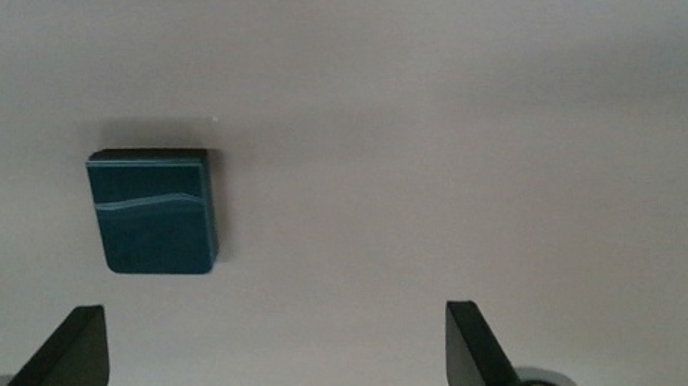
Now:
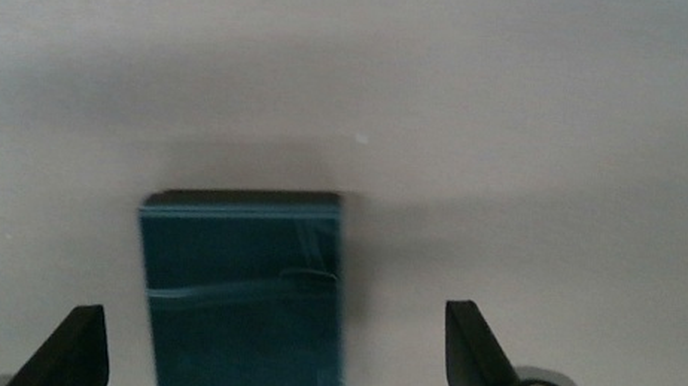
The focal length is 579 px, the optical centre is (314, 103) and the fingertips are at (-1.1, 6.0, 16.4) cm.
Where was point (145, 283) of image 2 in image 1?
[96, 203]
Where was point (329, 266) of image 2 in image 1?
[200, 192]
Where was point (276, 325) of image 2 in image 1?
[172, 225]
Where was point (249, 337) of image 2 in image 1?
[157, 232]
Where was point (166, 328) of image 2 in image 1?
[108, 229]
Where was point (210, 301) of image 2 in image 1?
[134, 212]
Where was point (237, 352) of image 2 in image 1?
[151, 240]
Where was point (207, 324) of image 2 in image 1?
[132, 225]
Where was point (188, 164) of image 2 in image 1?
[115, 134]
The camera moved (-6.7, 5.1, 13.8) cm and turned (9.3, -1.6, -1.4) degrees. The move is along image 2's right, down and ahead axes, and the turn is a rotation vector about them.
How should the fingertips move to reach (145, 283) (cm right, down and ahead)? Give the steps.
Same point in image 1: (96, 203)
Lens distortion: small
Without the rotation = (96, 203) rotated by (-9.3, 1.6, 1.4) degrees = (102, 296)
Disparity in x = 102 - 145 = -43 px
Pixels from centre = 102 - 314 = -212 px
Depth = (focal length × move right - pixels from centre × move ahead) / disparity = (579 × (-6.7) - (-212) × 13.8) / (-43) = (-3879.3 - (-2925.6)) / (-43) = -953.7 / (-43) = 22.2 cm
Right of the camera = (x - centre x) × depth / focal length = (145 - 314) × 22.2 / 579 = -6.5 cm
Down from the camera = (y - centre y) × depth / focal length = (283 - 103) × 22.2 / 579 = 6.9 cm
Offset = (right, down, depth) - fingertips = (-6.5, 6.9, 22.2) - (-1.1, 6.0, 16.4) = (-5.4, 0.9, 5.8) cm
Between the fingers? no
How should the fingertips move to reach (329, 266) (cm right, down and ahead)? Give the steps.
Same point in image 1: (200, 192)
Lens distortion: small
Without the rotation = (200, 192) rotated by (-9.3, 1.6, 1.4) degrees = (209, 288)
Disparity in x = 209 - 329 = -120 px
Pixels from centre = 209 - 314 = -105 px
Depth = (focal length × move right - pixels from centre × move ahead) / disparity = (579 × (-6.7) - (-105) × 13.8) / (-120) = (-3879.3 - (-1449)) / (-120) = -2430.3 / (-120) = 20.3 cm
Right of the camera = (x - centre x) × depth / focal length = (329 - 314) × 20.3 / 579 = 0.5 cm
Down from the camera = (y - centre y) × depth / focal length = (266 - 103) × 20.3 / 579 = 5.7 cm
Offset = (right, down, depth) - fingertips = (0.5, 5.7, 20.3) - (-1.1, 6.0, 16.4) = (1.6, -0.3, 3.9) cm
Between the fingers? no
